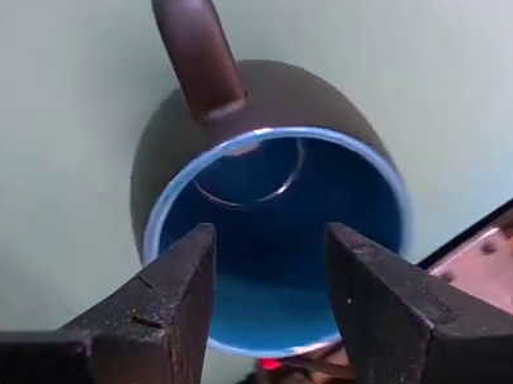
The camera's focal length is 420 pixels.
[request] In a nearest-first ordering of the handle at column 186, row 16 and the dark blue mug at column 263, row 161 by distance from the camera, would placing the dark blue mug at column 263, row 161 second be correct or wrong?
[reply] Correct
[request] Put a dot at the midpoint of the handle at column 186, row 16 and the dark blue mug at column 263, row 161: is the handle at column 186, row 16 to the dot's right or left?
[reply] Left
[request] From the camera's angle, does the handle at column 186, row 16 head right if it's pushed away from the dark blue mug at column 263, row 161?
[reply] No
